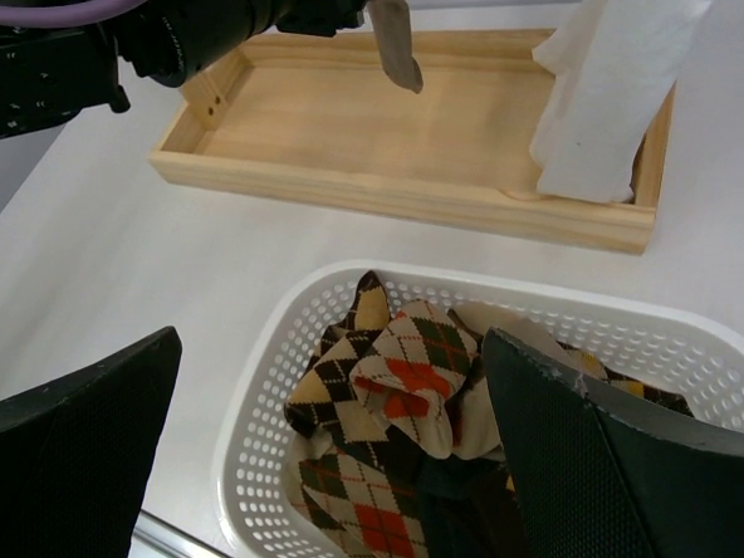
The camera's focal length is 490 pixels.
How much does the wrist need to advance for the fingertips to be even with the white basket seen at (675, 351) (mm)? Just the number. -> 90
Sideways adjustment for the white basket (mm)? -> right by 233
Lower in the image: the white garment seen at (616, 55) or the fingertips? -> the fingertips
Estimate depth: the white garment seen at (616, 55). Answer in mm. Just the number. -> 260
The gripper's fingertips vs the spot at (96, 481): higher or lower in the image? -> higher
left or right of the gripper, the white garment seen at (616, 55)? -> right
